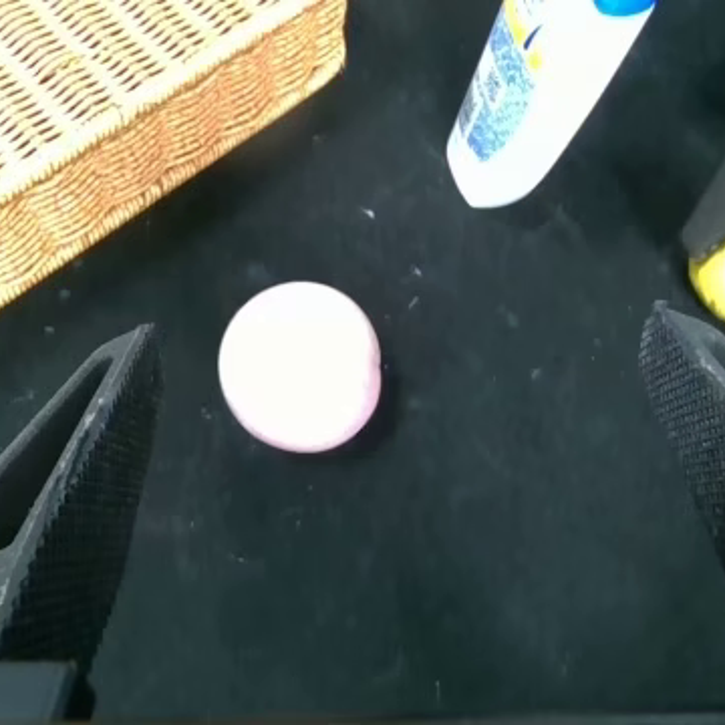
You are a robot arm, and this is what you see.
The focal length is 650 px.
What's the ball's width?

The span of the ball from edge to edge is 6.4 centimeters.

